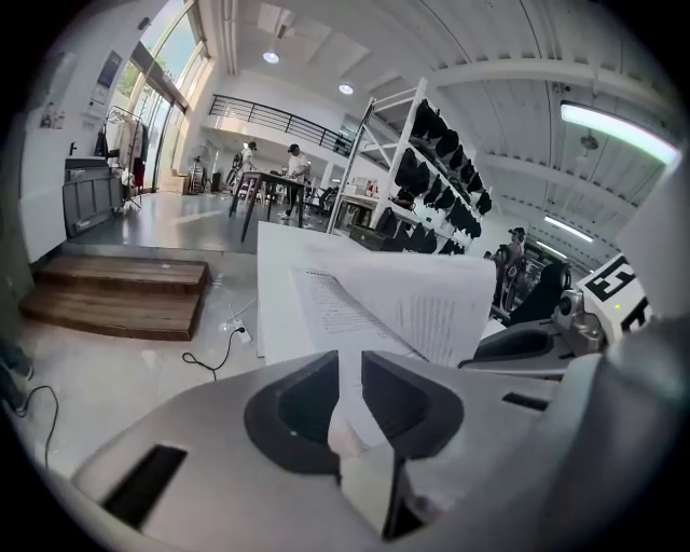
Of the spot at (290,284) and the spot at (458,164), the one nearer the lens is the spot at (290,284).
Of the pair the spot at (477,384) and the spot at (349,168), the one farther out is the spot at (349,168).
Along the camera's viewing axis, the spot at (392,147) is 93.2 centimetres out.
